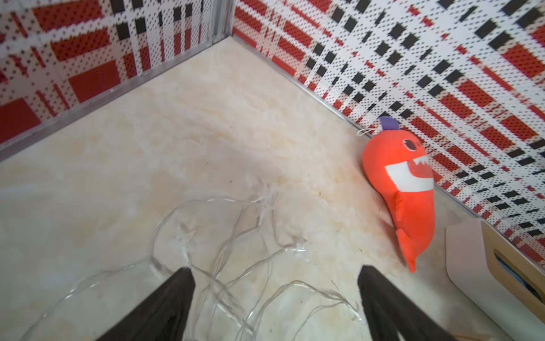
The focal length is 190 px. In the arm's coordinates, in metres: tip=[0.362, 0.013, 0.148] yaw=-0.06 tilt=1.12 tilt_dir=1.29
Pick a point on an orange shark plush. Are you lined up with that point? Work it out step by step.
Orange shark plush: pixel (398, 171)
Spot straight below the gripper: (222, 294)
Error right in the image ≈ 0.240 m
Error up in the image ≈ 0.159 m
Image right, in the arm's axes = (cos(yaw), sin(yaw)) = (cos(-0.06), sin(-0.06)) = (0.998, -0.060)
Image up, in the arm's axes = (-sin(yaw), cos(yaw)) = (0.060, 0.998)
Move = error right * image right + error up * image up = 0.240 * (0.998, -0.060) + 0.159 * (0.060, 0.998) = (0.249, 0.144) m
Target = tip + move = (0.362, 0.013) + (0.249, 0.144) = (0.611, 0.157) m
Length of the move = sqrt(0.249^2 + 0.144^2) = 0.288 m
Lined up (within 0.02 m)? 0.288 >= 0.02, so no
